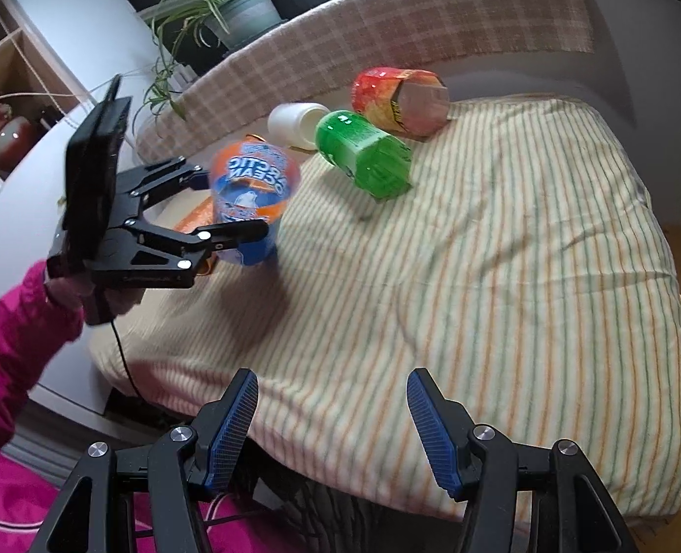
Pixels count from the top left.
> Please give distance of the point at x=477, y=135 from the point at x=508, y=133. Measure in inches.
Approx. 1.3 in.
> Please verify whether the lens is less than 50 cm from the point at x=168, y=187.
Yes.
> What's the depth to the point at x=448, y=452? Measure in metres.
Approx. 0.065 m.
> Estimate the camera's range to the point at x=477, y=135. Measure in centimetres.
Approx. 26.4 cm.
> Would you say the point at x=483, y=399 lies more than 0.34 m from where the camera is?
No.
